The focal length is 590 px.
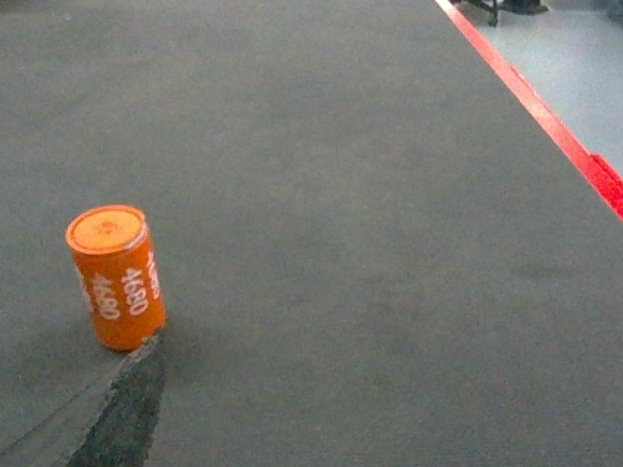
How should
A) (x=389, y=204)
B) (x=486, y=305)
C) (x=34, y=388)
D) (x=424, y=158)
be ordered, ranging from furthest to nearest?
(x=424, y=158), (x=389, y=204), (x=486, y=305), (x=34, y=388)

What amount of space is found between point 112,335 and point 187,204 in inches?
6.88

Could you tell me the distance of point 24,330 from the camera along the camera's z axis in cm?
38.8

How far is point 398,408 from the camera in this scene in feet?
1.12

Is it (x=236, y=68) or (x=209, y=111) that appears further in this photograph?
(x=236, y=68)

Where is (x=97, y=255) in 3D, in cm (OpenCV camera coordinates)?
(-11.6, 1.2, 32.5)

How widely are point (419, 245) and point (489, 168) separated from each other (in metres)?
0.16

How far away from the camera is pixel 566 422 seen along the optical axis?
1.104 ft

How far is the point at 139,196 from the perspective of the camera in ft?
1.72

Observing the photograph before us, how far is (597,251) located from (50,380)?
0.41 metres

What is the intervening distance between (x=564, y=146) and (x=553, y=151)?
0.072ft

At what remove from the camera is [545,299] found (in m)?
0.42

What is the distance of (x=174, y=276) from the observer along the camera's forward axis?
0.43m

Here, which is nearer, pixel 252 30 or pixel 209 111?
pixel 209 111

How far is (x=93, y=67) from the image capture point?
79.8 cm

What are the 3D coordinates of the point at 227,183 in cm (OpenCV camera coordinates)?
(-7.6, -4.6, 54.5)

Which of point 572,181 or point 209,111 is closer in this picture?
point 572,181

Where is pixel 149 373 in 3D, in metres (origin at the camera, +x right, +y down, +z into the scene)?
(-0.026, 0.023, 0.097)

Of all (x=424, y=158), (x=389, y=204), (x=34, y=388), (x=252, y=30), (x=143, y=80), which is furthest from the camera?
(x=252, y=30)

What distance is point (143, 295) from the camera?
356mm

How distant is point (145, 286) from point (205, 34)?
67.3 cm

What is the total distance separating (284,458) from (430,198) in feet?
0.96

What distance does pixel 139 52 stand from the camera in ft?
2.79
